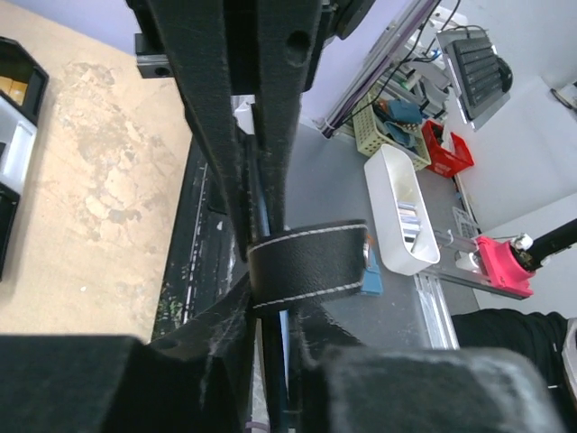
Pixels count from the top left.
Depth comparison of the spot at (275, 244) and the spot at (514, 183): the farther is the spot at (514, 183).
The distance between the lens and the spot at (449, 185) is 3073mm.
Seen from the camera, the spot at (466, 406) lies at a depth of 30mm.
From the lens, the spot at (362, 85) is about 840mm away.
Looking through the camera, the spot at (157, 94) is about 720mm away.
